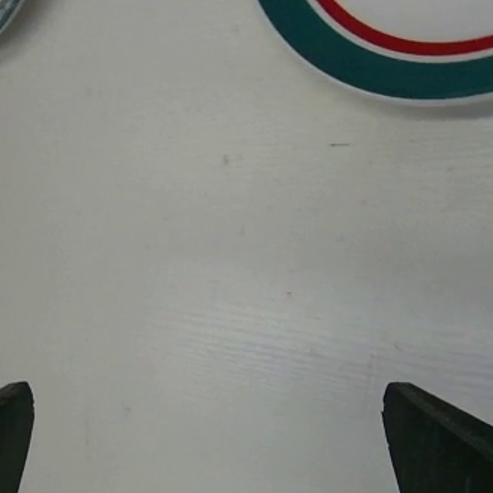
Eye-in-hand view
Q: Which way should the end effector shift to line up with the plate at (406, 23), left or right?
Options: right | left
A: right
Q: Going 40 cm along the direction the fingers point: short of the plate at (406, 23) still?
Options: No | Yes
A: No
